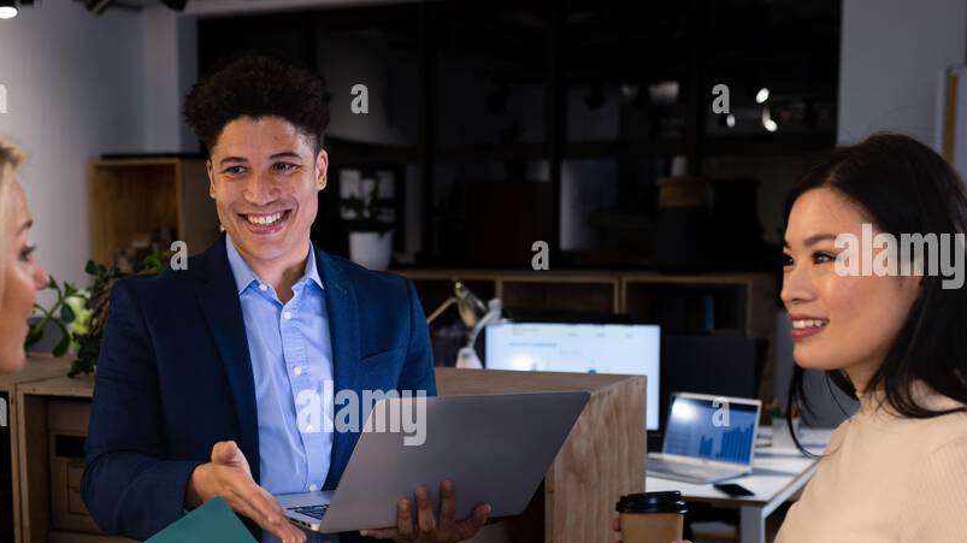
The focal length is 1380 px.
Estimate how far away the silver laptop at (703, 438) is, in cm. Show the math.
Opposite edges: (648, 455), (754, 455)
Physical span ~ 34.4 cm
Span in pixels = 754 - 648 = 106 px
Depth = focal length * physical span / span in pixels = 1380 * 34.4 / 106 = 447.8 cm
